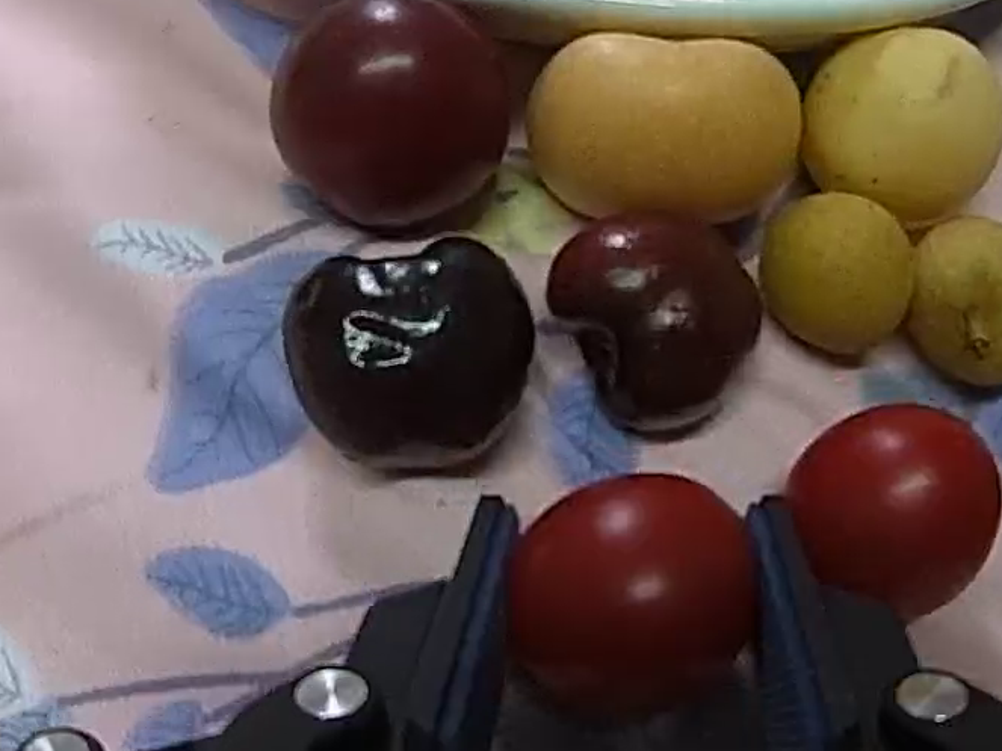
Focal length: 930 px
compared to the dark purple wrinkled fruit at [413, 351], the red tomato at [630, 582] is more to the right in this shot.
The dark purple wrinkled fruit at [413, 351] is the target; the vertical direction the red tomato at [630, 582] needs to travel in the image is up.
